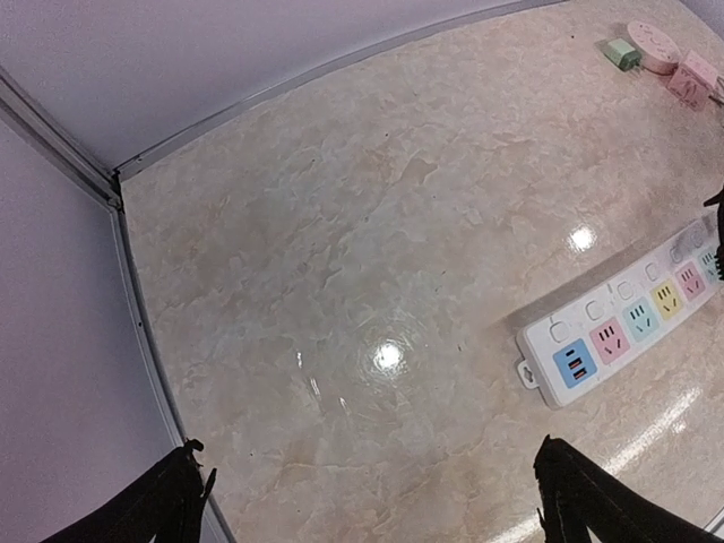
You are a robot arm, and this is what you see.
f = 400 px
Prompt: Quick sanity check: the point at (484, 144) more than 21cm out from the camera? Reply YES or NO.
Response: YES

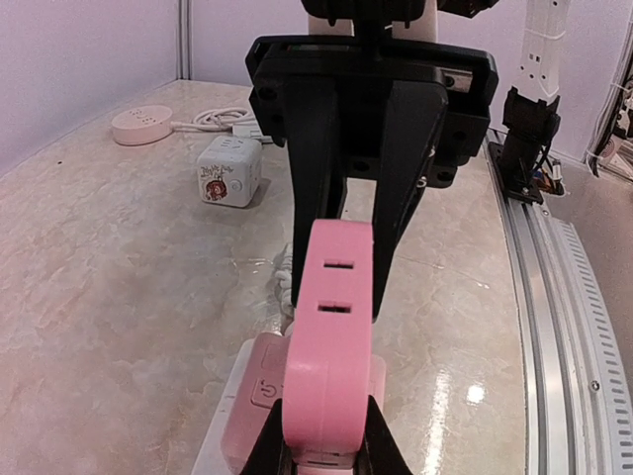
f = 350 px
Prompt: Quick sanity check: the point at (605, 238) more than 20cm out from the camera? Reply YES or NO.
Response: YES

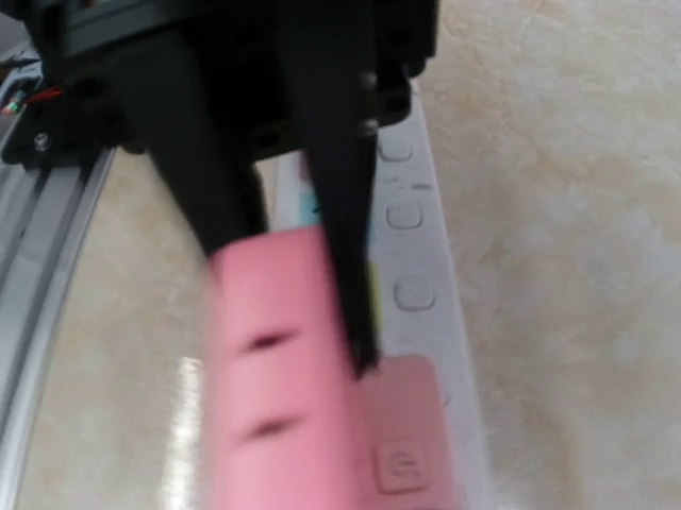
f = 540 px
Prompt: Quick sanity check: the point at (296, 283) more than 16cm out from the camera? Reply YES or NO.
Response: NO

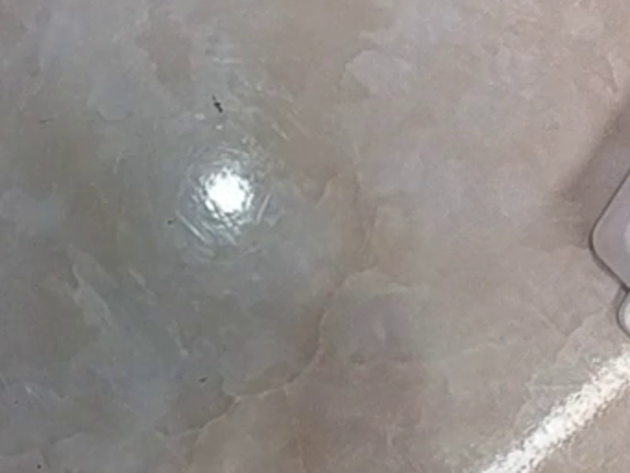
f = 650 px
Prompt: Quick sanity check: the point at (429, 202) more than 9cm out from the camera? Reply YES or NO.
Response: YES

